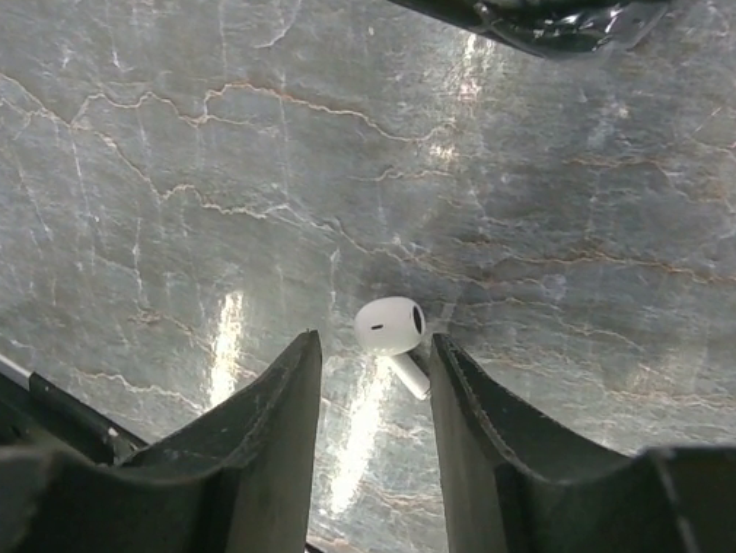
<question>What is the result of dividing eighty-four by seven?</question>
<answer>Twelve</answer>
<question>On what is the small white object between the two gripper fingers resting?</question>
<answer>The small white object is resting on a grey, marble-like surface.</answer>
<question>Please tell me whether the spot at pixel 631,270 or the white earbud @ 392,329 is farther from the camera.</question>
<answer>The more distant is the white earbud @ 392,329.</answer>
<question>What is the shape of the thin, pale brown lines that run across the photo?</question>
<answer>Irregular and wavy</answer>
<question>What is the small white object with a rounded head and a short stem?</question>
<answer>It is a wireless earbud.</answer>
